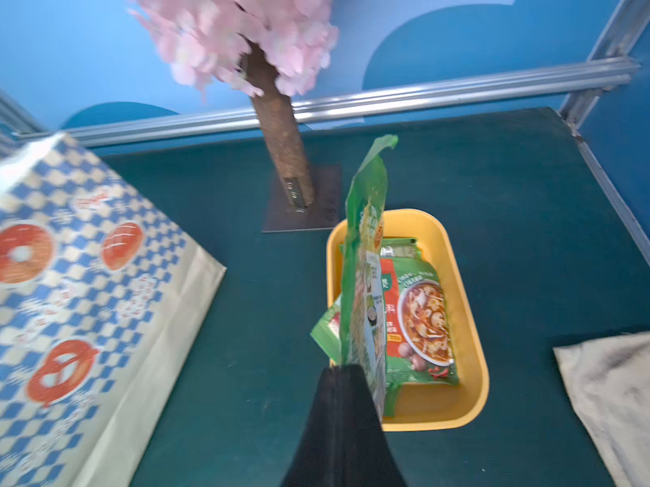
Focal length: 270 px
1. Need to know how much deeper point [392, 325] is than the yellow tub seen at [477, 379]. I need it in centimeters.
5.1
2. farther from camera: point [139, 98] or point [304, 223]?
point [139, 98]
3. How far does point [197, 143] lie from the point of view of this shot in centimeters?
66.9
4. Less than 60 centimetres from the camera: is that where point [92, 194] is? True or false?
True
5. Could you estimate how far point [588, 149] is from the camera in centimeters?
50.1
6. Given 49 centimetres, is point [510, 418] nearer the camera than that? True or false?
True
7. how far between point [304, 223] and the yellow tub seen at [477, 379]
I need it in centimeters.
33.4
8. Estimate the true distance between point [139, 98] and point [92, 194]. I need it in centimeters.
43.6
